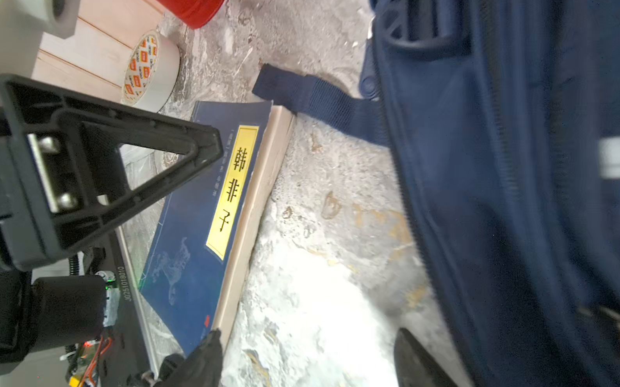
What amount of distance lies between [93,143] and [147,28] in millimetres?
411

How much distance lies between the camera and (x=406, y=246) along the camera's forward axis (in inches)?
5.28

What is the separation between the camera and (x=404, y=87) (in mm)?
114

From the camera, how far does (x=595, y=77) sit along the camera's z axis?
0.075 m

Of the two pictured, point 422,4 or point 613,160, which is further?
point 422,4

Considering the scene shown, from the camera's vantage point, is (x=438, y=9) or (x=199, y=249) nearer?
(x=438, y=9)

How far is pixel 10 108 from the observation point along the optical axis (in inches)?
3.39

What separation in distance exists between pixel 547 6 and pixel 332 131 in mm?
109

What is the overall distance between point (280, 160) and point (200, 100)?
13.7 centimetres

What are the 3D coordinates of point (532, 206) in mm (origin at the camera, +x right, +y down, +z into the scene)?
(69, 4, 82)

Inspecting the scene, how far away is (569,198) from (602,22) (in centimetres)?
4.7

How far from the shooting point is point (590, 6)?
0.077 metres

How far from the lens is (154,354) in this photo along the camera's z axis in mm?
233

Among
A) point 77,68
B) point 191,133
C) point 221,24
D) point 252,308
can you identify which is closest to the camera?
point 191,133

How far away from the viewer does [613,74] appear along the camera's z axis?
7.3 centimetres

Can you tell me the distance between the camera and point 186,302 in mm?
202

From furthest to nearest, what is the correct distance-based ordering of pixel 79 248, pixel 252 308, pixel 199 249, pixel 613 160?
pixel 199 249
pixel 252 308
pixel 79 248
pixel 613 160

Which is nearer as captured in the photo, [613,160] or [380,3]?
[613,160]

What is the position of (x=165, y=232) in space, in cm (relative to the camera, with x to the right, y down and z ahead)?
(-13.5, 3.4, 24.2)

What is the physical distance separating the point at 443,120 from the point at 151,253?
26.3cm

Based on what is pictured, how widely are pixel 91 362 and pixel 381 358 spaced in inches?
11.84

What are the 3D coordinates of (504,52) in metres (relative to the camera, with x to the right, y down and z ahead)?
(0.066, -0.045, 0.091)

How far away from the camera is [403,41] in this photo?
11.2cm
